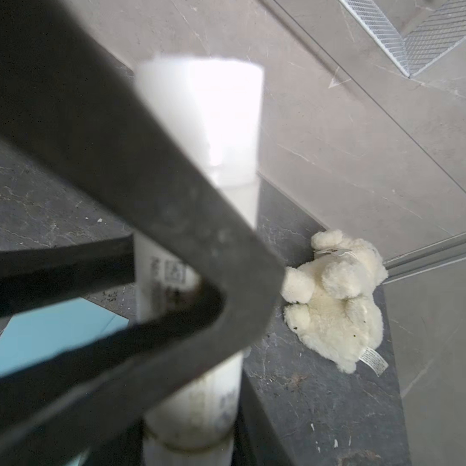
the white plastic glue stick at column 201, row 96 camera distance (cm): 4.3
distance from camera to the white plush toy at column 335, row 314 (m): 0.418
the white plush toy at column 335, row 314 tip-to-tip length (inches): 8.1
